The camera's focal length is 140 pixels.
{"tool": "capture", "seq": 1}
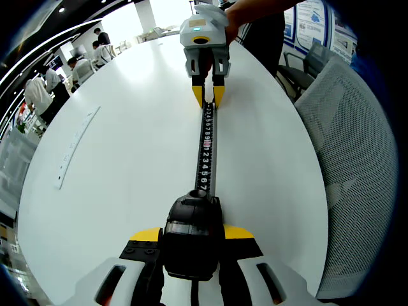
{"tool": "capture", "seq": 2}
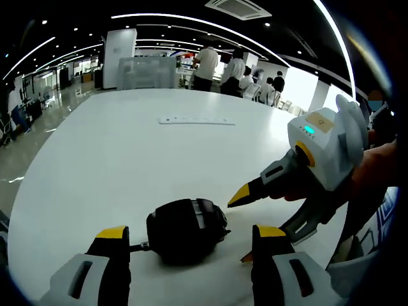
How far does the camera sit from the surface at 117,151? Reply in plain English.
Roughly 273 mm.
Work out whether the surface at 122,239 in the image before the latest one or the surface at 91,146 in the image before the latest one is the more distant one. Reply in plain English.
The more distant is the surface at 91,146 in the image before the latest one.
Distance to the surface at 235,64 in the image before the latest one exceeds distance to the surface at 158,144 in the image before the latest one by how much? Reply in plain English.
It's 138 mm farther away.
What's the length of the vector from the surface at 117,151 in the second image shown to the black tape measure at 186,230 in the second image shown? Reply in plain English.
About 257 mm.
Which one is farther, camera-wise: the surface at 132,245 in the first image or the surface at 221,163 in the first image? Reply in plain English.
I think the surface at 221,163 in the first image.
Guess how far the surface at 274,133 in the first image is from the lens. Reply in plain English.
Roughly 209 mm from the viewpoint.
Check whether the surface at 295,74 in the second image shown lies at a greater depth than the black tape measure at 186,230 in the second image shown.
yes
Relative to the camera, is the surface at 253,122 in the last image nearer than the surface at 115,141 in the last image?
no
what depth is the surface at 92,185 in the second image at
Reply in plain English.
Estimated at 194 mm.
